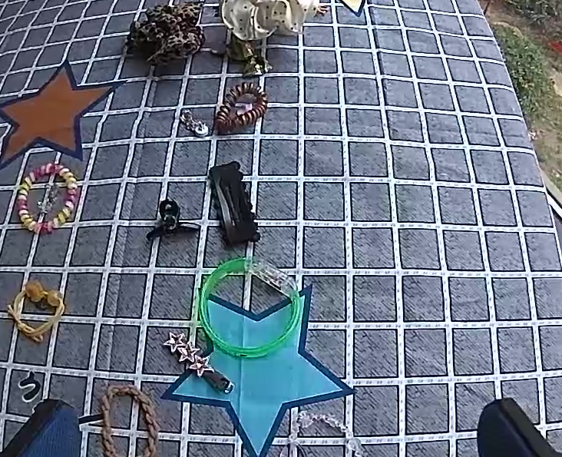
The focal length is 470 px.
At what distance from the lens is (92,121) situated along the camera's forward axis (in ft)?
1.455

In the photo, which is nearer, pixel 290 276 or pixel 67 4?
pixel 290 276

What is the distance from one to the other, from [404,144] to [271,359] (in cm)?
23.2

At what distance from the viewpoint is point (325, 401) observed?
32.5cm

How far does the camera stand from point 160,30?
1.501 feet

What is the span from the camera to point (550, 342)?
1.105 feet

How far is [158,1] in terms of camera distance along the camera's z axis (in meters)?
0.536

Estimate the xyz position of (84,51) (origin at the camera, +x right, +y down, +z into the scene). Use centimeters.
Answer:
(-23.0, -21.4, 49.9)

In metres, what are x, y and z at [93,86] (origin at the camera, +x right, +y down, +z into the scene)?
(-0.202, -0.158, 0.470)

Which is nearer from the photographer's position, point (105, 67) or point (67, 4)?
point (105, 67)

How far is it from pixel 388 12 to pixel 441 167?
231 millimetres

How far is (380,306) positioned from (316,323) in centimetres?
5.2

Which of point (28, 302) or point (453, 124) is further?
point (453, 124)

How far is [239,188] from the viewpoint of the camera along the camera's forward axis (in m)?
0.401

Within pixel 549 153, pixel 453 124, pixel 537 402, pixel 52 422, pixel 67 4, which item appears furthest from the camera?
pixel 549 153

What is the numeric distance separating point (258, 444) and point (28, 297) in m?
0.230

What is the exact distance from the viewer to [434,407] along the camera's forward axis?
12.58 inches

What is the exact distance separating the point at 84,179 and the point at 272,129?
0.182m

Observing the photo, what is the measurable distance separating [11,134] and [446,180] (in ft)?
1.456

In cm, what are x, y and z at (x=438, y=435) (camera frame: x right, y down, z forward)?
(11.7, 15.0, 31.0)

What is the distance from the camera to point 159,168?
0.416m

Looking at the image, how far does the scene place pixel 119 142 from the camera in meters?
0.430

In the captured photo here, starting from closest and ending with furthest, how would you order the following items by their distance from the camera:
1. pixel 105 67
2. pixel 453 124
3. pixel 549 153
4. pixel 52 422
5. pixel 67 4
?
1. pixel 52 422
2. pixel 453 124
3. pixel 105 67
4. pixel 67 4
5. pixel 549 153
